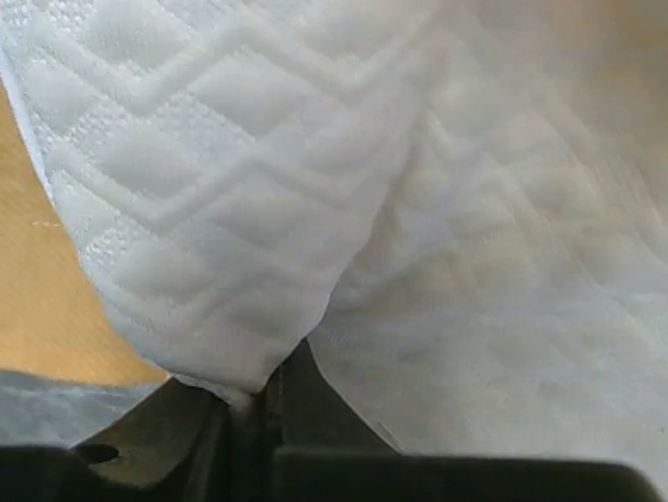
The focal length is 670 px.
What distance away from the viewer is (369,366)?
0.496ft

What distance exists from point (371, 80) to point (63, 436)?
158mm

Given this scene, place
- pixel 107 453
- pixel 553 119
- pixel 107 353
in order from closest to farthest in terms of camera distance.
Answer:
pixel 107 453 → pixel 553 119 → pixel 107 353

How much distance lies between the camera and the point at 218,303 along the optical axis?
10.4 cm

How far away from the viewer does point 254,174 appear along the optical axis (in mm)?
97

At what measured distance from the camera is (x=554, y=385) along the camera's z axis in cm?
15.9

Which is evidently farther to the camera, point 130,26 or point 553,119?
point 553,119

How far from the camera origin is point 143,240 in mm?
97

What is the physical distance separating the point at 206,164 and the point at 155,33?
0.062ft

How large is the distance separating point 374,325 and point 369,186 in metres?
0.046

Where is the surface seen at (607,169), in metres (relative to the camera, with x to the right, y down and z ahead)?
(0.055, -0.016, 0.138)

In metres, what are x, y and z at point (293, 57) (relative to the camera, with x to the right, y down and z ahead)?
(-0.006, -0.027, 0.093)

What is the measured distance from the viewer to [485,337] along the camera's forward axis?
6.01 inches

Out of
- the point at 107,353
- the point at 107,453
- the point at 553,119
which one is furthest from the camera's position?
the point at 107,353

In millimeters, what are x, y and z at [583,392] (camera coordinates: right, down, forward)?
(58, 33, 160)

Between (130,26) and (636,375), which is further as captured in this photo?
(636,375)

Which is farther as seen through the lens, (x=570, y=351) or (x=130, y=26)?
(x=570, y=351)

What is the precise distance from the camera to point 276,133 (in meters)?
0.096

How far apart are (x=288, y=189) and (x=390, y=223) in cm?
3.9

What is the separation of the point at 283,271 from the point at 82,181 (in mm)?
34

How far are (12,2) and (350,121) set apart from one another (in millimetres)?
51

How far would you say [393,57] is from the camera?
102 mm

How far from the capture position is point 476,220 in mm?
139
